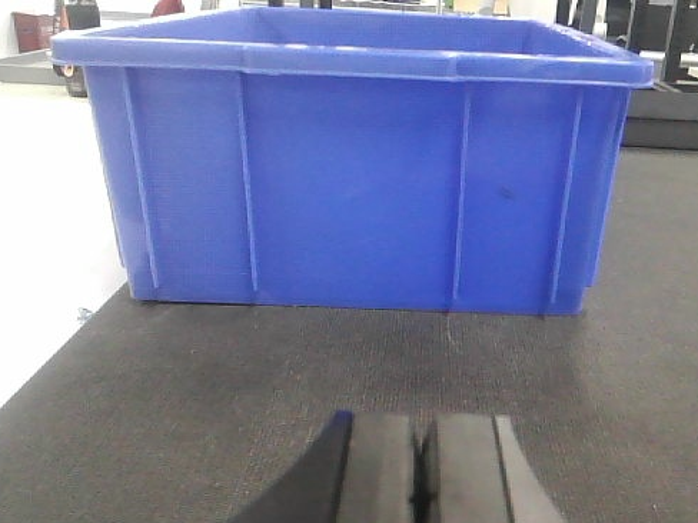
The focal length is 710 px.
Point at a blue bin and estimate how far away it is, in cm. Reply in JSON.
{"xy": [352, 172], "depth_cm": 44.5}
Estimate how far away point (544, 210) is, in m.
0.456
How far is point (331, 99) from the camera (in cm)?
42.3
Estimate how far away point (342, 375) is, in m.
0.408
